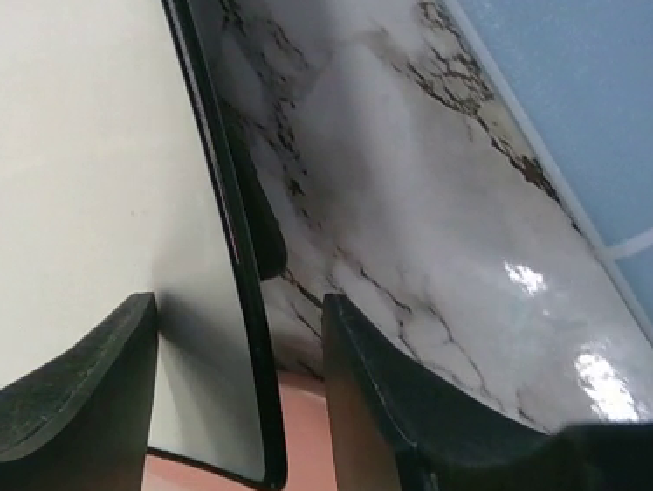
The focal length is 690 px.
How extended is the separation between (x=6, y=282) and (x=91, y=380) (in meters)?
0.10

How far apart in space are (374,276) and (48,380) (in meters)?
0.10

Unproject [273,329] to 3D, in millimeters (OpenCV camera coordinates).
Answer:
(-16, 25, 206)

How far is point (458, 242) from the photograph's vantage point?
0.17m

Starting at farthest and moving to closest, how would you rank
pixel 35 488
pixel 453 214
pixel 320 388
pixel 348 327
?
pixel 320 388
pixel 453 214
pixel 348 327
pixel 35 488

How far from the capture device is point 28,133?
6.22 inches

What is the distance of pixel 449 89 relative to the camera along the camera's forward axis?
0.513 ft

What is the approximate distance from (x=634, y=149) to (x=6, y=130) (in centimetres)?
14.2

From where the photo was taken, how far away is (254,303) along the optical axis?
0.422ft

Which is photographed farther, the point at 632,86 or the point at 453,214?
the point at 453,214

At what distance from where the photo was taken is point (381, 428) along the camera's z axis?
79 millimetres

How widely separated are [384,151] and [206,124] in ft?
0.20

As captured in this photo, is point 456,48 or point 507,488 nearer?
point 507,488

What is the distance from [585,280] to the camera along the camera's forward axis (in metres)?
0.16

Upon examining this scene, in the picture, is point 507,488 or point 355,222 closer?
point 507,488

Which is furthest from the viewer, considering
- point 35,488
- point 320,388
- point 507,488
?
point 320,388

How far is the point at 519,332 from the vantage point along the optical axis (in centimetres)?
17.1

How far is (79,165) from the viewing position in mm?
152

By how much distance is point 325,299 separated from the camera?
14.6 cm

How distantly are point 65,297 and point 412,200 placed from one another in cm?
9.1

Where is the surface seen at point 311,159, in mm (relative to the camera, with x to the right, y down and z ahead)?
(-4, -22, 179)

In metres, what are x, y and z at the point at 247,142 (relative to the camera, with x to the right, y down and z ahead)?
(-0.022, -0.028, 0.185)
